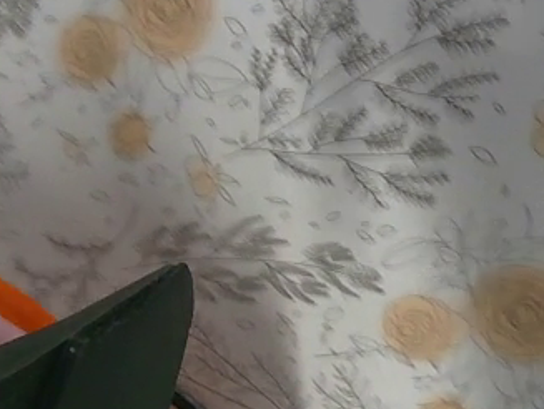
In this image, the depth of the spot at pixel (310, 305) is roughly 26.7cm.
In this image, the depth of the spot at pixel (488, 62) is roughly 22.0cm.
In this image, the depth of the spot at pixel (128, 100) is roughly 28.2cm.
In this image, the depth of the spot at pixel (491, 281) is roughly 23.4cm.
In this image, the depth of the spot at pixel (248, 260) is roughly 27.4cm.
